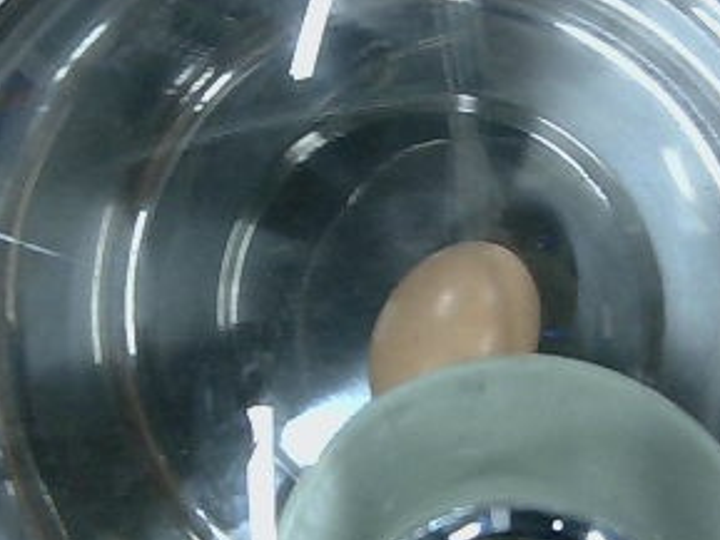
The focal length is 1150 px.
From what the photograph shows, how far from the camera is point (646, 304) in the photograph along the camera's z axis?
30.2cm

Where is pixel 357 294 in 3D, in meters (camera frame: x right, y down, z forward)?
(-0.001, 0.007, 0.318)

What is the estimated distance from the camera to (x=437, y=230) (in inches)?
12.79

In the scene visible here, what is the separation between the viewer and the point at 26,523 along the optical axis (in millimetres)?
242

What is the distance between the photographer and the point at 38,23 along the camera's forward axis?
0.205 m

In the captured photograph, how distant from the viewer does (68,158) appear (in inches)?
9.15

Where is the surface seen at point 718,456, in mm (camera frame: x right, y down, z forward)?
(50, 26, 158)

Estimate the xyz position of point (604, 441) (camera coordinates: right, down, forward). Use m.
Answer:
(0.033, 0.023, 0.155)

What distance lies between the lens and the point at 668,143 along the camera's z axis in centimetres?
27.9

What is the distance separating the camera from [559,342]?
30.7cm

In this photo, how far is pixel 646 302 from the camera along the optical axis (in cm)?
30.2

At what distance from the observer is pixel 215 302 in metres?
0.303

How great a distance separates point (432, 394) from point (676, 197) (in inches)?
5.99

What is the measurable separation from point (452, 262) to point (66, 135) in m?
0.127
